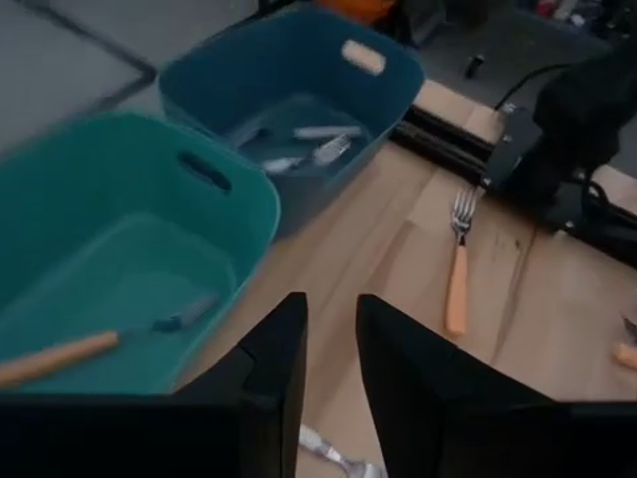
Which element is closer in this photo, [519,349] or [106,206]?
[106,206]

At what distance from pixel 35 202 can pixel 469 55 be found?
258.7 cm

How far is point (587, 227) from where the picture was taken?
0.53m

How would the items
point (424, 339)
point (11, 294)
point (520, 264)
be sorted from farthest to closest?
point (520, 264) > point (11, 294) > point (424, 339)

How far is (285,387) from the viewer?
0.203 feet

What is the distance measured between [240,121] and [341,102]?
143 mm

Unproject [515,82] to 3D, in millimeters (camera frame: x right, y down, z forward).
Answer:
(1062, -841, 2360)

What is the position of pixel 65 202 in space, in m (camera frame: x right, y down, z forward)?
(-0.215, -0.031, 0.356)

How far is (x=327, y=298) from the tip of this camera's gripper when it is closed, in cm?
31.4

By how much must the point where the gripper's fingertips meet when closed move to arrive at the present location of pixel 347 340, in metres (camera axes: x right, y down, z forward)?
(0.021, 0.074, 0.290)

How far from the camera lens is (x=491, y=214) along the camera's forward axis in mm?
540

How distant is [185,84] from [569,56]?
9.719 ft

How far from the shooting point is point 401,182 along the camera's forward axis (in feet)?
1.78

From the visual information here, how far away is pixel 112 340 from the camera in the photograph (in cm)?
34.1

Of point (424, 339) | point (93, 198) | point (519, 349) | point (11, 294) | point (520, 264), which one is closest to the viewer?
point (424, 339)

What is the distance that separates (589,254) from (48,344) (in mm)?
587

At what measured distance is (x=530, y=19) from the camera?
286.5cm

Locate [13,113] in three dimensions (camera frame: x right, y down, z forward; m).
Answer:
(-1.186, -0.489, 1.613)

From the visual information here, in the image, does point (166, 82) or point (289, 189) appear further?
point (166, 82)

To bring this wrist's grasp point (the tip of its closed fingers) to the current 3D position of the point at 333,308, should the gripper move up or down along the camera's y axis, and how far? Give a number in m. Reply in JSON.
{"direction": "down", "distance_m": 0.047}

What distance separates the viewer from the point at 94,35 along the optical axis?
2010 mm

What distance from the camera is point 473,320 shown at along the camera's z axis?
441mm

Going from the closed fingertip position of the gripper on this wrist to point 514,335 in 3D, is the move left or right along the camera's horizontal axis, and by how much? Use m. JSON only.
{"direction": "right", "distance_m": 0.192}

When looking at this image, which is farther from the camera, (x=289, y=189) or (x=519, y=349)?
(x=519, y=349)

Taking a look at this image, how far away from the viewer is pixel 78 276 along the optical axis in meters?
0.37

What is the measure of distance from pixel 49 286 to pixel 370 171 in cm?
37.2

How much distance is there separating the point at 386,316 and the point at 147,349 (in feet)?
1.03
